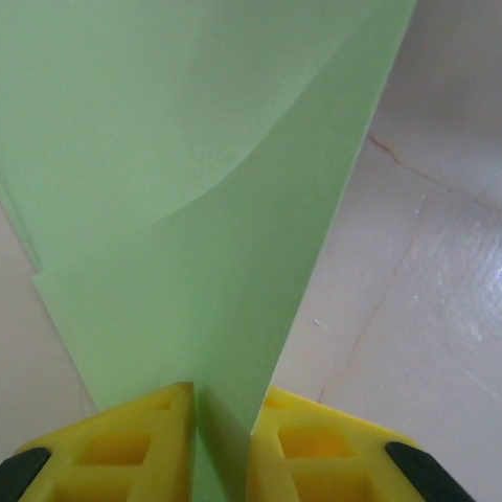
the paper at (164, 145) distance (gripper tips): 63mm.
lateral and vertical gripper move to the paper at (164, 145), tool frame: Left 13mm; up 51mm.
